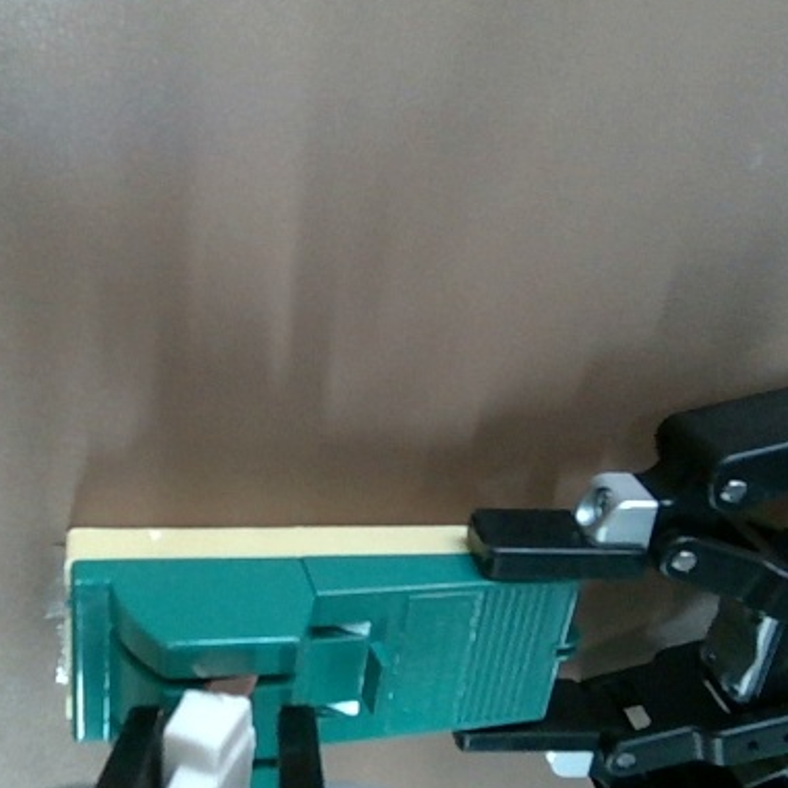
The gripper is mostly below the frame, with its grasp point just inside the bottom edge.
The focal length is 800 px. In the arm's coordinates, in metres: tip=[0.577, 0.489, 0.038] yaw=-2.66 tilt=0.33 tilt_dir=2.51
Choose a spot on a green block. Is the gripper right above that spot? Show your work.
Green block: at (311, 635)
Going straight down, the gripper lands at: (223, 762)
Error right in the picture ~ 0.021 m
Error up in the picture ~ 0.017 m
Picture right, in the arm's axes = (cos(yaw), sin(yaw)) = (cos(-2.66), sin(-2.66)) = (-0.886, -0.463)
Picture up, in the arm's axes = (-sin(yaw), cos(yaw)) = (0.463, -0.886)
Move = error right * picture right + error up * picture up = 0.021 * (-0.886, -0.463) + 0.017 * (0.463, -0.886) = (-0.011, -0.025) m
Target = tip + move = (0.577, 0.489) + (-0.011, -0.025) = (0.566, 0.464) m
Length of the move = sqrt((-0.011)**2 + (-0.025)**2) = 0.027 m
Lined up (within 0.02 m)? 0.027 >= 0.02, so no
